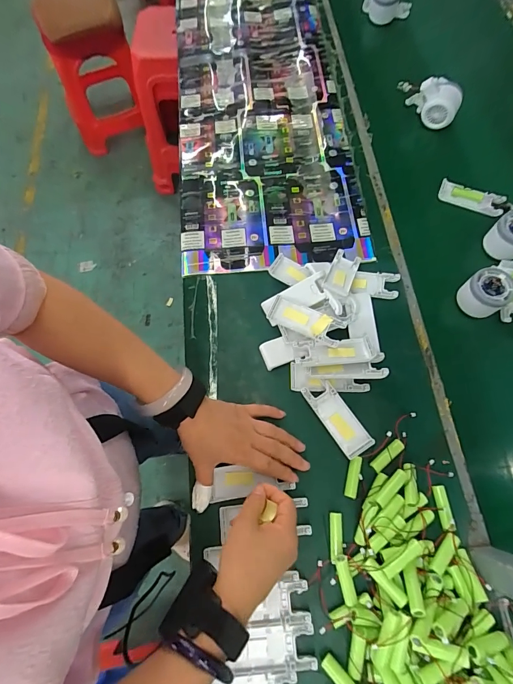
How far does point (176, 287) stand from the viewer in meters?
1.360

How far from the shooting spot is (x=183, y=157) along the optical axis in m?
0.665

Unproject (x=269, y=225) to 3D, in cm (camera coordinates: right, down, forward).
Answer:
(2.1, -19.5, 58.4)

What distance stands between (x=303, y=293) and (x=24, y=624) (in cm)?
43.5

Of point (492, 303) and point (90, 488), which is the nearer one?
point (90, 488)

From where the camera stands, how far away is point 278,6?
803 millimetres

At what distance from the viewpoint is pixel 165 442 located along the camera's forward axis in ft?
3.405

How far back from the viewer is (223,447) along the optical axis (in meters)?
0.405

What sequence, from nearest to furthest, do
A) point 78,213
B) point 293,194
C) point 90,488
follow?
1. point 90,488
2. point 293,194
3. point 78,213

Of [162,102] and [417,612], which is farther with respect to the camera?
[162,102]

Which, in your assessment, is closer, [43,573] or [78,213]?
[43,573]

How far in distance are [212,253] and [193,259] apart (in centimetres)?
3.1

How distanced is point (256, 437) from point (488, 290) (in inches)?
15.07

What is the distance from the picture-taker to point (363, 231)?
1.896 feet

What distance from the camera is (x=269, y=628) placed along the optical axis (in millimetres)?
401

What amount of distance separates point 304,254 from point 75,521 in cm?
47.3

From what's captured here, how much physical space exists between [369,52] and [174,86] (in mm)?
665

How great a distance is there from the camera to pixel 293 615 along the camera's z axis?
0.400 meters

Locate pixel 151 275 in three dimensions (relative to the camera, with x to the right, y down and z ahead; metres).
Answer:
(-0.424, -0.270, 1.413)

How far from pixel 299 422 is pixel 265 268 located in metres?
0.246

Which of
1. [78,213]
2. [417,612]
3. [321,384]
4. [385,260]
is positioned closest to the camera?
[417,612]

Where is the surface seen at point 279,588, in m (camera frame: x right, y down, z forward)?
(0.026, 0.277, 0.409)

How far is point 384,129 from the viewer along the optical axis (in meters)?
0.725
